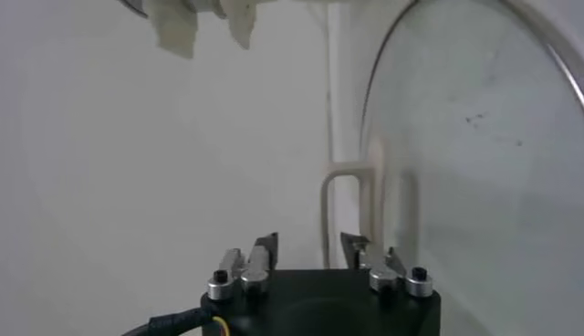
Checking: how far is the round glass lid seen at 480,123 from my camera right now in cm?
Roughly 14.0 cm.
